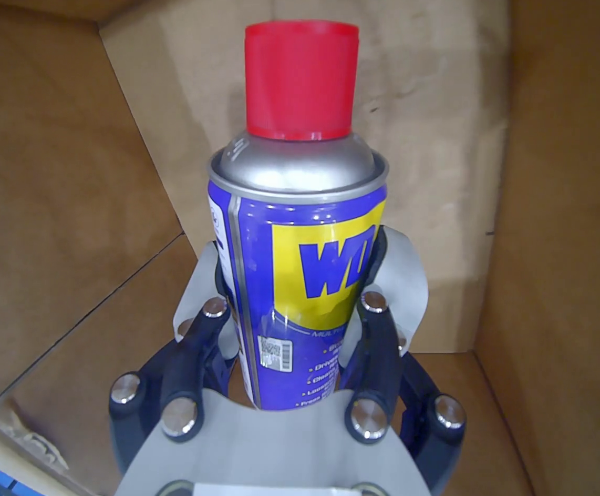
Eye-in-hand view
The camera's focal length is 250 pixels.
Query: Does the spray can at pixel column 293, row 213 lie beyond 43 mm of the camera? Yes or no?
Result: yes
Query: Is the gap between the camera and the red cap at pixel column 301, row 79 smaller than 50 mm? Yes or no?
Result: no
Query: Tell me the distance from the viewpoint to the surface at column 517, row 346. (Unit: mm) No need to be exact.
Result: 140 mm
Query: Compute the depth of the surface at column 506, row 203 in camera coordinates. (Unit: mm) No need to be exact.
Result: 135 mm
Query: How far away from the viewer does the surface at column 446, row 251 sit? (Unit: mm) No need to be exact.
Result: 171 mm
